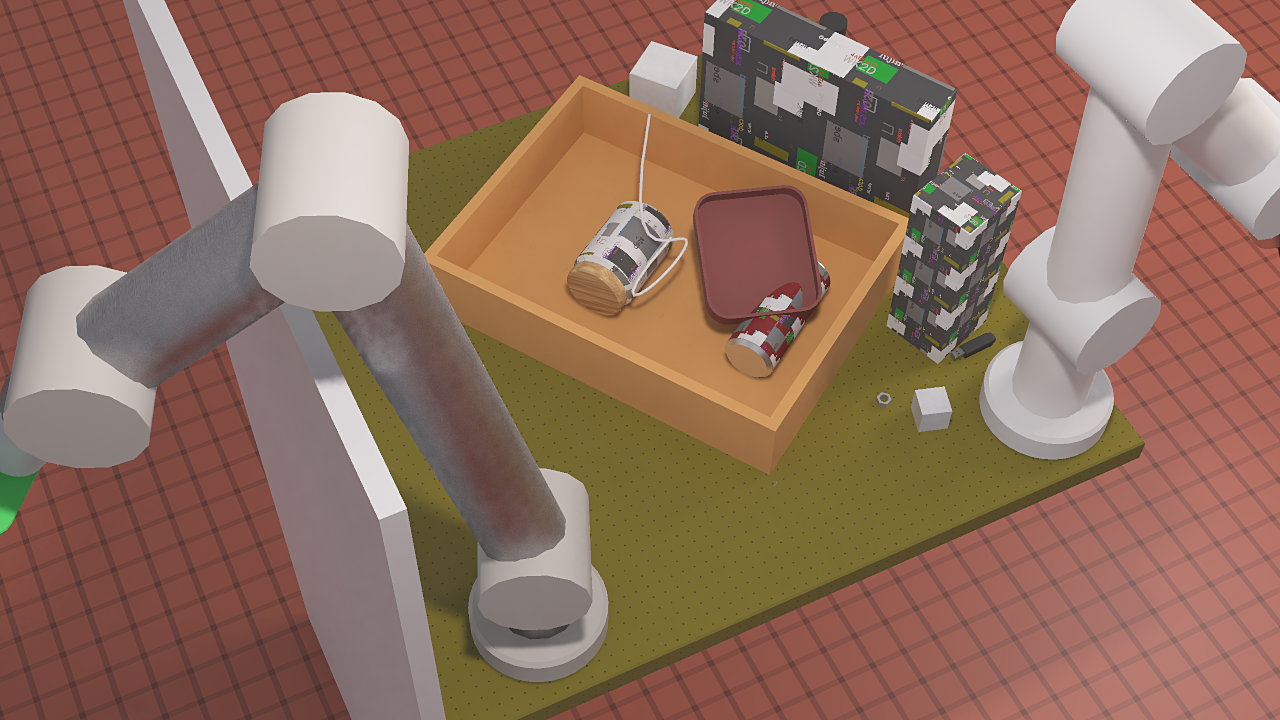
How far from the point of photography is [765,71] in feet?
5.860

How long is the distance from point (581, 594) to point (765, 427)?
278mm

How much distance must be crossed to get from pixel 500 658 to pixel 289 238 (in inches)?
22.85

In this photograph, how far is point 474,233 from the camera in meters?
1.798

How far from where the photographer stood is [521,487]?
1358 millimetres

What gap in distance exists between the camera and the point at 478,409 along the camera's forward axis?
50.02 inches

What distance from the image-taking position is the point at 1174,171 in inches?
123.37

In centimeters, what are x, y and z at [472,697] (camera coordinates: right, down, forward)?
(-14.7, 29.7, 154.1)

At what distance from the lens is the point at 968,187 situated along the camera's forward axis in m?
1.632

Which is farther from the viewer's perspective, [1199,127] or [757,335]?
[757,335]

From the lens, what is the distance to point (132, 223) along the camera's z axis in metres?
3.035

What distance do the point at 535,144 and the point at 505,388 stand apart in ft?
0.902

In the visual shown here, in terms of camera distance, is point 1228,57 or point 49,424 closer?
point 49,424

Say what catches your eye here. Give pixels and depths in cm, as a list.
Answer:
- tray [755,250]: 175.7 cm
- can [770,332]: 171.5 cm

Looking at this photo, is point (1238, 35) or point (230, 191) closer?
point (230, 191)

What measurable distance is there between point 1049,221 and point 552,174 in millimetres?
1415

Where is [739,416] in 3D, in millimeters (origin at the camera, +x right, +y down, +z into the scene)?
(93, 53, 1634)

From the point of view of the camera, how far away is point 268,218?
3.479 ft
